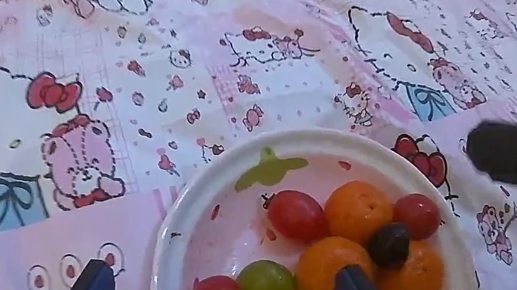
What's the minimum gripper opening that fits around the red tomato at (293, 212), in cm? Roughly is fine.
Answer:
3 cm.
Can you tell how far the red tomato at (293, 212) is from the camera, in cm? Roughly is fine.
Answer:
20 cm.
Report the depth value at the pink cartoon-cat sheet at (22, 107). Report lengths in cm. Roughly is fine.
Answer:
22 cm.
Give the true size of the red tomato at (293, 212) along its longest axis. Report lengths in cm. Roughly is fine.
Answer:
4 cm.
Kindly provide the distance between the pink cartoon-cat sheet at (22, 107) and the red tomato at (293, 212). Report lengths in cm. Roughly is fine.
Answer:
19 cm.
